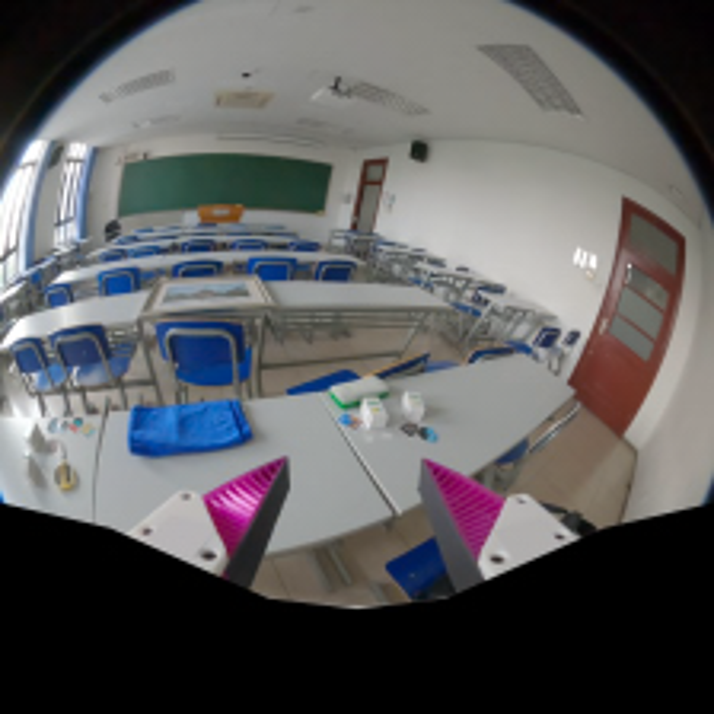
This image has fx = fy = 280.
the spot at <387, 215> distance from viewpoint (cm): 563.6
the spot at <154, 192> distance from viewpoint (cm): 405.8
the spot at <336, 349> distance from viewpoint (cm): 262.2
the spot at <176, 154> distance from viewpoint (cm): 385.3
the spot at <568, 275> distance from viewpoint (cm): 273.3
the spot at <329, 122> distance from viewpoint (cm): 382.2
